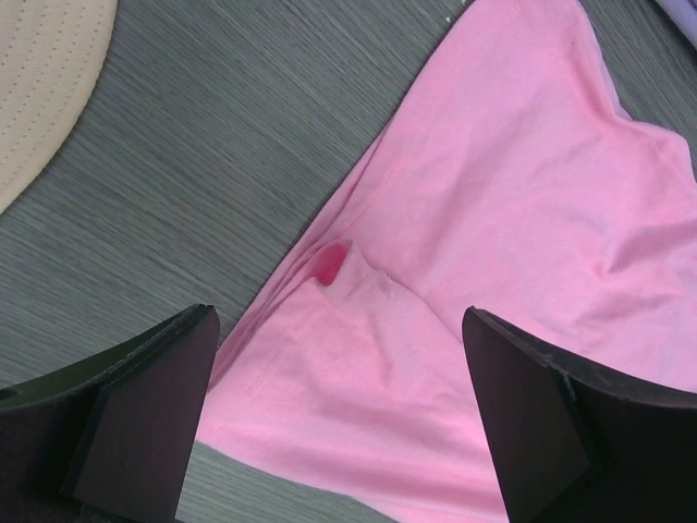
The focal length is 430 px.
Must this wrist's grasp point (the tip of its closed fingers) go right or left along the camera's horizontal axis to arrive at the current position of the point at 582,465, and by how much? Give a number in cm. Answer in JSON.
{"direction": "right", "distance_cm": 4.5}

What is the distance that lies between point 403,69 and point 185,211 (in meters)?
0.14

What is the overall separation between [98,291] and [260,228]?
8.3cm

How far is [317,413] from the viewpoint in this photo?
0.24m

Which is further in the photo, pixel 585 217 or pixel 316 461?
pixel 585 217

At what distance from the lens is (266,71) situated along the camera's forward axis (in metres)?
0.21

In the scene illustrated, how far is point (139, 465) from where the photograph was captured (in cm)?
9.3

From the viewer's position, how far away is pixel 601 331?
30.9 cm

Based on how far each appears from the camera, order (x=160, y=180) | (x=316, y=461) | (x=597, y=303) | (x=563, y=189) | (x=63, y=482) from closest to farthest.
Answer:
1. (x=63, y=482)
2. (x=160, y=180)
3. (x=316, y=461)
4. (x=563, y=189)
5. (x=597, y=303)

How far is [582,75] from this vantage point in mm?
270

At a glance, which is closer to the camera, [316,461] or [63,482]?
[63,482]

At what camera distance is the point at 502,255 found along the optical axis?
0.898 feet

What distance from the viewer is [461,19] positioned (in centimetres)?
23.7

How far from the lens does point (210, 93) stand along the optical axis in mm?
203

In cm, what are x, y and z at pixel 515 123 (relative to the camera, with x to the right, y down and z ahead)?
(10.2, -8.6, 26.0)

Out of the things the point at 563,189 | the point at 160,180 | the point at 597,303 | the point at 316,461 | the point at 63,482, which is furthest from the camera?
the point at 597,303

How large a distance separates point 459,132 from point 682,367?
28.7 cm

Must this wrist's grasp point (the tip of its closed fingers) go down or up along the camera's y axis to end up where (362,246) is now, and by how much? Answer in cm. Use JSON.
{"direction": "up", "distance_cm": 2.8}

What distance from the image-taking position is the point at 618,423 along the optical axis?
0.215 ft

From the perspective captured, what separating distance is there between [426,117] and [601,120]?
132mm

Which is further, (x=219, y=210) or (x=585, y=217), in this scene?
(x=585, y=217)

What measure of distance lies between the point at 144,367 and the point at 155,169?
13.4 cm

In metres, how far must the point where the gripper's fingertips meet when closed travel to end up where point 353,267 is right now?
0.09

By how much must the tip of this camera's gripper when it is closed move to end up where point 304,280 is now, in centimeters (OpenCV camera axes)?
(-2.1, -0.9, 8.2)

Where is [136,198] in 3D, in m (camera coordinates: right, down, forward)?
(-0.100, -0.031, 0.201)

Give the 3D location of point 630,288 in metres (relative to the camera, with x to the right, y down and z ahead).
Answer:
(0.204, 0.018, 0.309)

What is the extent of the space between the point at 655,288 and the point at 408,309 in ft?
0.66
